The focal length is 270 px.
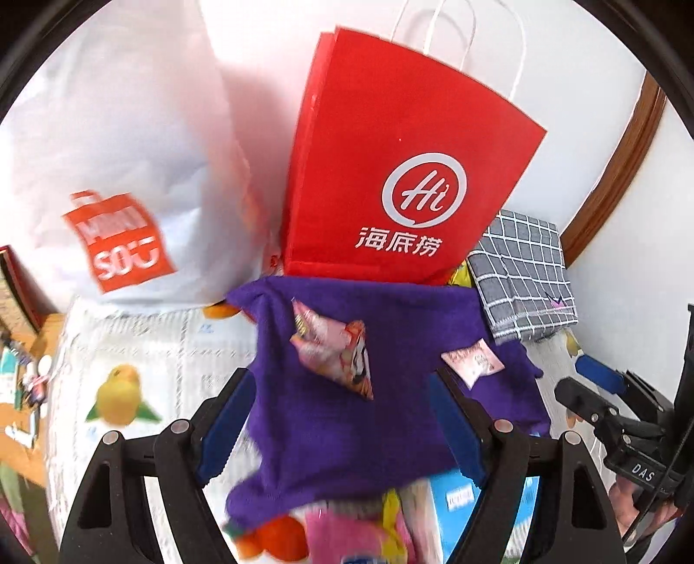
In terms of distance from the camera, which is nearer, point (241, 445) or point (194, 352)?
point (241, 445)

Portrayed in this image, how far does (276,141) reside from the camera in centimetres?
25.7

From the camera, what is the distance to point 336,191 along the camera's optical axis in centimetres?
20.7

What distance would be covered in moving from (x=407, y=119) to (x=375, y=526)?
29.3 centimetres

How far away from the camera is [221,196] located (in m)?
0.170

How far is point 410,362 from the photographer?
284 mm

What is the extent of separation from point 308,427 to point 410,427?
0.330ft

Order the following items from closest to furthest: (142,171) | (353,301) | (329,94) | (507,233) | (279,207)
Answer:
1. (142,171)
2. (329,94)
3. (353,301)
4. (279,207)
5. (507,233)

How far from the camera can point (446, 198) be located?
0.227 m

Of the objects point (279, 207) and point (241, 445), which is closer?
point (241, 445)

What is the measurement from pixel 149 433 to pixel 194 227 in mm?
181

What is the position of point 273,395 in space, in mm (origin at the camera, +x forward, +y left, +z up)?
(204, 56, -77)

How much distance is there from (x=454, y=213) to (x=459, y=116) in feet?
0.343

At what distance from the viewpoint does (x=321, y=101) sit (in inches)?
5.54

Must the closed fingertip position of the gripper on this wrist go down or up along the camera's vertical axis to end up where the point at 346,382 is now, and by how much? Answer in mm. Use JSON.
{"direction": "down", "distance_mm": 36}

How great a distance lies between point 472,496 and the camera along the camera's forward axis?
0.151 meters

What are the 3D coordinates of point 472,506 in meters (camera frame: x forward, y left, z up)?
(0.146, -0.104, -0.163)

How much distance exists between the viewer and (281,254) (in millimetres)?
326

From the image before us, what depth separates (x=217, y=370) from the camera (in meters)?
0.227

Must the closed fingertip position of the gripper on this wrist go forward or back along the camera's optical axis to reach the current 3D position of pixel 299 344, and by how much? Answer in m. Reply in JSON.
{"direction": "forward", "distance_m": 0.083}

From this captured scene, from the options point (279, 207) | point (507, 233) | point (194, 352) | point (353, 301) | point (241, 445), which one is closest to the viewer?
point (241, 445)

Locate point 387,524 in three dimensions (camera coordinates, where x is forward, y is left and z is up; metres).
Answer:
(0.146, -0.035, -0.168)

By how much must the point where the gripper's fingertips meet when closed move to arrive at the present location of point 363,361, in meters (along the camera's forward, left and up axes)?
(0.117, -0.021, -0.022)

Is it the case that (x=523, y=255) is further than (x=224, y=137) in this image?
Yes

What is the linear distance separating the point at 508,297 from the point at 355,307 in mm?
216

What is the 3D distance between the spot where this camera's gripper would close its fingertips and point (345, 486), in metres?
0.112

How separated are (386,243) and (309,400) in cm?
17.2
